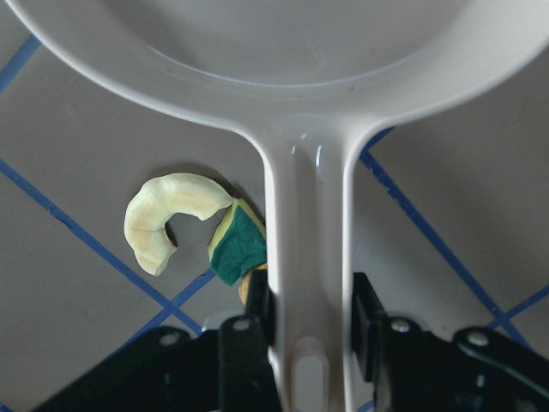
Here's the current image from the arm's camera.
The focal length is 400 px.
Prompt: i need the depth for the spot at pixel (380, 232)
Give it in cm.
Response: The spot at pixel (380, 232) appears at a camera distance of 35.5 cm.

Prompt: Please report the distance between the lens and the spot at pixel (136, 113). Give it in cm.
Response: From the lens, the spot at pixel (136, 113) is about 31.2 cm away.

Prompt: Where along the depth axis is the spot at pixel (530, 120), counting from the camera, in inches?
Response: The camera sees the spot at pixel (530, 120) at a depth of 13.1 in.

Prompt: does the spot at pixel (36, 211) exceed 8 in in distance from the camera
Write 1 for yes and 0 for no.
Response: 1

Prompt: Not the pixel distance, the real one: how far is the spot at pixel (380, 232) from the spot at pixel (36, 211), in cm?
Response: distance from the spot at pixel (380, 232) to the spot at pixel (36, 211) is roughly 29.6 cm

